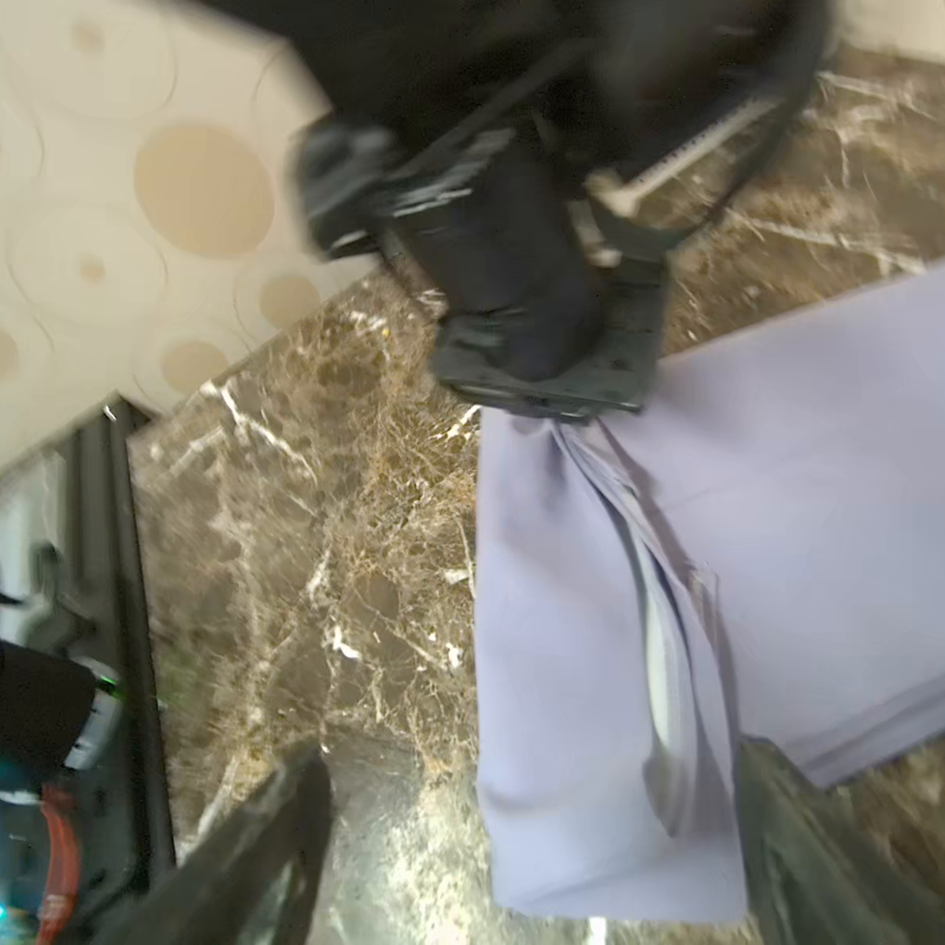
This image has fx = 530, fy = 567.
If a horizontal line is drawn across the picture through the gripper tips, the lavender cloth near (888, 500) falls above it.
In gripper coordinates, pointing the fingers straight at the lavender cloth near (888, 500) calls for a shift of 0.171 m right and 0.038 m down.
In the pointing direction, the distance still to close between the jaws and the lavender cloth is 0.160 m.
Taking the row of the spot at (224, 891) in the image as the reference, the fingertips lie above it.
